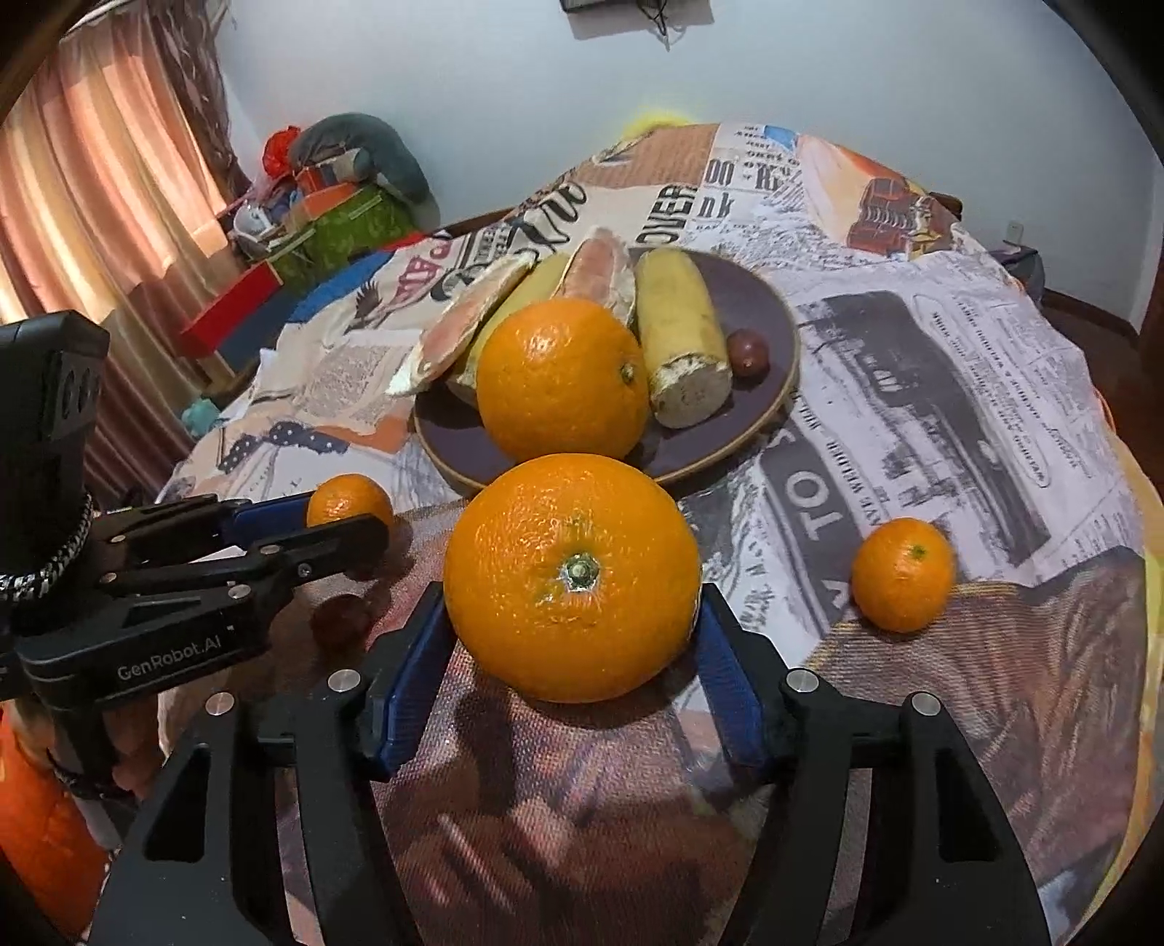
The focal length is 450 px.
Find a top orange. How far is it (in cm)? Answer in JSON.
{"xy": [559, 369], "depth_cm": 13.7}
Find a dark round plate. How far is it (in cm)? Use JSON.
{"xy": [455, 438], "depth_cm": 20.8}
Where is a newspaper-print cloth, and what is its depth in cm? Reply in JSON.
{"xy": [939, 402], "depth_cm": 15.1}
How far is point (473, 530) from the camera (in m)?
0.103
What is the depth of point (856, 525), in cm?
13.0
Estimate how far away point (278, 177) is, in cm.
124.7
